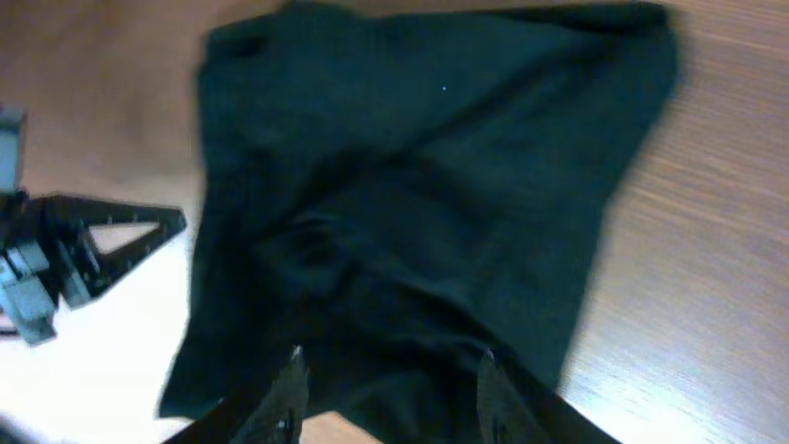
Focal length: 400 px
Q: so is the fabric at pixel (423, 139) left of the tool tip or what
True or false?
A: false
Q: in gripper-cam coordinates, is the fabric an up move or a down move?
A: up
Q: After going 0.1 m forward, am I still short of the fabric? True or false?
A: true
